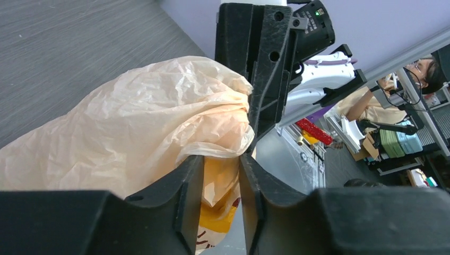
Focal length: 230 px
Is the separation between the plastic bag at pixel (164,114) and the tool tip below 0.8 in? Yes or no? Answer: no
